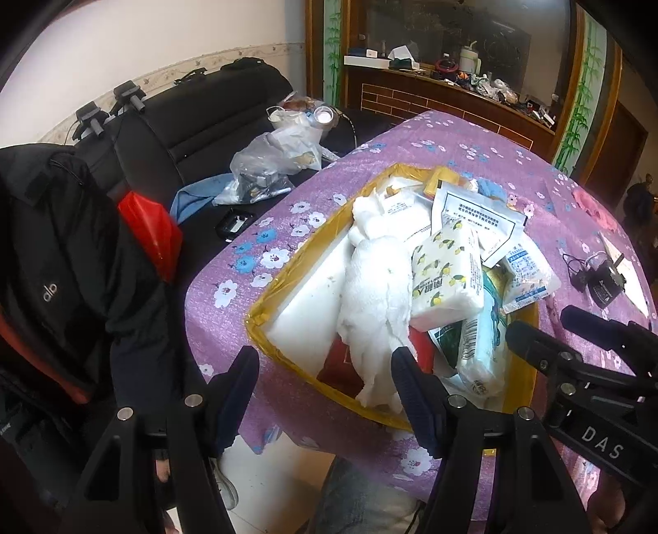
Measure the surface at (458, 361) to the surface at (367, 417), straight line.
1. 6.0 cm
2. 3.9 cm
1
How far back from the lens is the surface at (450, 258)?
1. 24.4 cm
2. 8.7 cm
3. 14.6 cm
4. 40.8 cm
3
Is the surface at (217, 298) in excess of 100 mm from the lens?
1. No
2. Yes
2
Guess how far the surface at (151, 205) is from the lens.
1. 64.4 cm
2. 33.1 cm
1
